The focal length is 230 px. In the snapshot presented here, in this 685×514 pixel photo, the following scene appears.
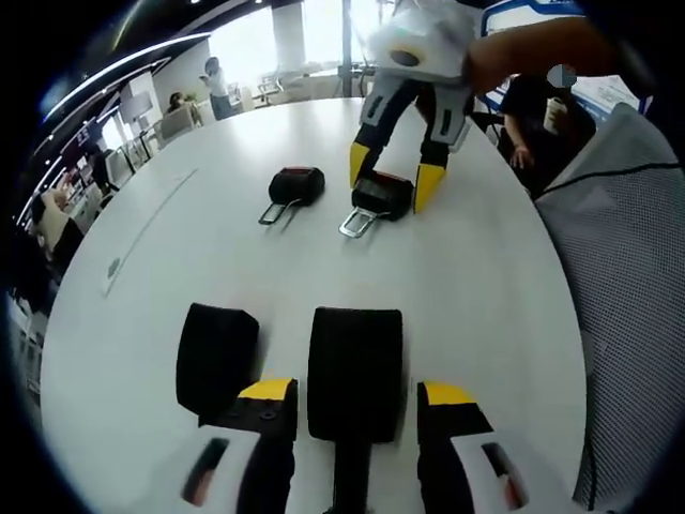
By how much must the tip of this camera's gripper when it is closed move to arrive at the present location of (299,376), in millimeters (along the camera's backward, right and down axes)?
(-13, -37, 6)

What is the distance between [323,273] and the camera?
17.2 cm

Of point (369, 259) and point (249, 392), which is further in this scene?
point (369, 259)

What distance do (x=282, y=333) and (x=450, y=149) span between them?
0.653 ft

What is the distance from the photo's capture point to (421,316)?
14.8 centimetres

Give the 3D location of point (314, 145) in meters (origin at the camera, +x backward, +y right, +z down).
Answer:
(-0.314, -0.062, -0.203)

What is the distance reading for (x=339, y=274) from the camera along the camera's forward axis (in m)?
0.171

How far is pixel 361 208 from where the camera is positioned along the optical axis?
202 mm

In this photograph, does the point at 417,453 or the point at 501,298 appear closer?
the point at 417,453

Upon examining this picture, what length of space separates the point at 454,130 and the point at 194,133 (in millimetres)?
873

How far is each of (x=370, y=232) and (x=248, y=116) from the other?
65.6 centimetres

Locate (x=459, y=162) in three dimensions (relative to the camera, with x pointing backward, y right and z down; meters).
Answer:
(-0.272, 0.154, -0.160)

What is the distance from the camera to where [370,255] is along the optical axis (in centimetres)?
18.0

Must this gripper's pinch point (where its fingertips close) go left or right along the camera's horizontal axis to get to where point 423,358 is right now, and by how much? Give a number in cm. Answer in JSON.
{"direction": "right", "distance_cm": 4.1}

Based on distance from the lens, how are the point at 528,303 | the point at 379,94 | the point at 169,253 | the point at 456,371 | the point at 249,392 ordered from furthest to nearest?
1. the point at 169,253
2. the point at 379,94
3. the point at 528,303
4. the point at 456,371
5. the point at 249,392

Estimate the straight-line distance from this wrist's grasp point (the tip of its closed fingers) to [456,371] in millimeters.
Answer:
63

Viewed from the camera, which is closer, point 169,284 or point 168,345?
point 168,345

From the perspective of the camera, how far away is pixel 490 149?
31.3cm

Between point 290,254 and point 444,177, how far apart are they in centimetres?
20.6

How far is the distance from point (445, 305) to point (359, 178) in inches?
5.63

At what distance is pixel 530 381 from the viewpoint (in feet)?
0.364

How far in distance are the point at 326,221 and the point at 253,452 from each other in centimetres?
18.9

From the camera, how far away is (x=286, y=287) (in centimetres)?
16.7

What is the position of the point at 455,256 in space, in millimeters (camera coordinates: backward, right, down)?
(-176, 86, -14)

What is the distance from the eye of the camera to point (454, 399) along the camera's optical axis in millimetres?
83

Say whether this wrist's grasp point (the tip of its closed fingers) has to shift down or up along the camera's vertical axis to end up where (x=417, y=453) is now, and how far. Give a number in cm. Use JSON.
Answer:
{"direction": "down", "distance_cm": 4.6}

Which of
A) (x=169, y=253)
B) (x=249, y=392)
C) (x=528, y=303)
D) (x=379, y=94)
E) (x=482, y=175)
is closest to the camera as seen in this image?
(x=249, y=392)
